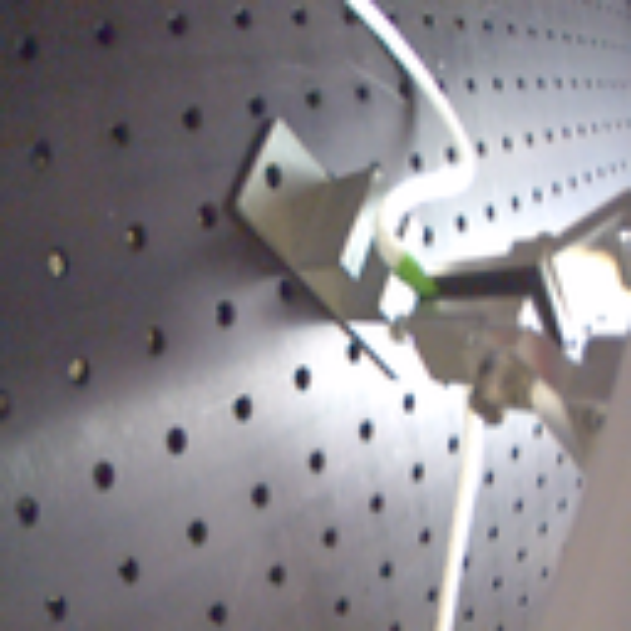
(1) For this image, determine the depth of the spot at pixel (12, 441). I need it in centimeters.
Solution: About 12.9 cm from the camera.
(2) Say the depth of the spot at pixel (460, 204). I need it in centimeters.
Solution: It's 23.7 cm away.
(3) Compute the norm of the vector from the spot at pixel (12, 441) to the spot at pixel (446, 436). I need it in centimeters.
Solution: That's roughly 17.9 cm.
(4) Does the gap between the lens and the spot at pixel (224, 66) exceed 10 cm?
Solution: Yes.
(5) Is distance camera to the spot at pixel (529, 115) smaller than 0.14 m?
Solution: No.
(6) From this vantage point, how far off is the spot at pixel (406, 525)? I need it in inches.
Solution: Roughly 8.6 in.
